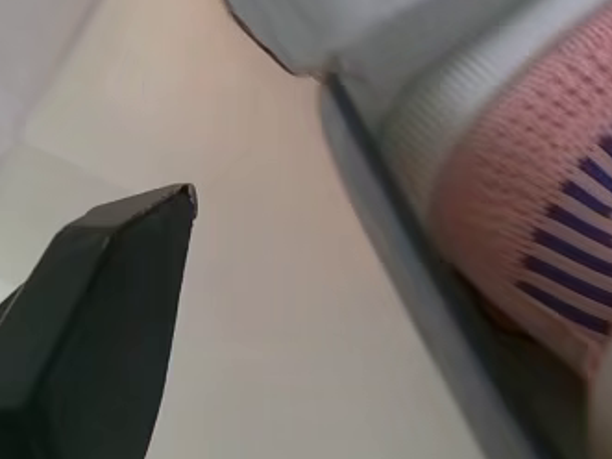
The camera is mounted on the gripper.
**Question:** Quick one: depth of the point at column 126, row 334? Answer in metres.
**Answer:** About 0.079 metres from the camera.

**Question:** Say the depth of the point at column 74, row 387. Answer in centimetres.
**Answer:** The depth is 6.8 centimetres.

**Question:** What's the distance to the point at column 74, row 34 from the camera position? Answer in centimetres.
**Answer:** Close to 27.3 centimetres.

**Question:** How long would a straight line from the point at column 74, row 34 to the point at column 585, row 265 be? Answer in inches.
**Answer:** They're about 8.2 inches apart.

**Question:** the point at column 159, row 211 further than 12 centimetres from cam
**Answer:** Nope.

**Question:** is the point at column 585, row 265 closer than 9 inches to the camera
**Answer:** Yep.

